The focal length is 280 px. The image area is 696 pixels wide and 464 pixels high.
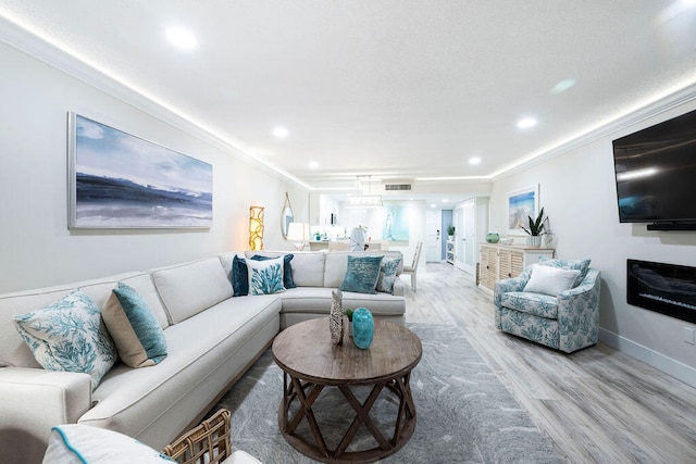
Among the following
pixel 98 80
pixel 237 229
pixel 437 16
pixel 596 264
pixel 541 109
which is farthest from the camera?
pixel 237 229

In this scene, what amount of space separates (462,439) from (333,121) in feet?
9.64

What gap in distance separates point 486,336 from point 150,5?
4.06m

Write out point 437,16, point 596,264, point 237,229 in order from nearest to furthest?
1. point 437,16
2. point 596,264
3. point 237,229

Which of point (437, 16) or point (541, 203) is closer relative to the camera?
point (437, 16)

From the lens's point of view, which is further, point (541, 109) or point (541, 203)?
point (541, 203)

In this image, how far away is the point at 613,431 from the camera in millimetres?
1751

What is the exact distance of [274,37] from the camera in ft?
5.73

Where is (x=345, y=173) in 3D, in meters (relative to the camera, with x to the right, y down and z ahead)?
(-0.06, -1.23, 5.84)

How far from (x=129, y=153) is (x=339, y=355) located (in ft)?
7.82

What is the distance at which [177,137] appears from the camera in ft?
9.76

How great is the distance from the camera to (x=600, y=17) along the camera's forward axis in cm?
155

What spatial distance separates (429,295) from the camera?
17.6ft

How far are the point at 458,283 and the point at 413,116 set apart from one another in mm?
4755

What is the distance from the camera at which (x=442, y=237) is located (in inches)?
424

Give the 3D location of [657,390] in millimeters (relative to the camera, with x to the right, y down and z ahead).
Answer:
(2426, 1245, 2188)

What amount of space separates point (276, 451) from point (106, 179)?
229cm

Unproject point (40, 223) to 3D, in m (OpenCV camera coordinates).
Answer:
(-1.98, -0.06, 1.80)

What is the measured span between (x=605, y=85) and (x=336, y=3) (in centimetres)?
230

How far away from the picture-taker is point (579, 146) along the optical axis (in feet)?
11.6

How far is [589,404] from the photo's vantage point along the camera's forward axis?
2.01 m

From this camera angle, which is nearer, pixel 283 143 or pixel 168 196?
pixel 168 196

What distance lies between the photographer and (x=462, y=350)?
2.89 metres
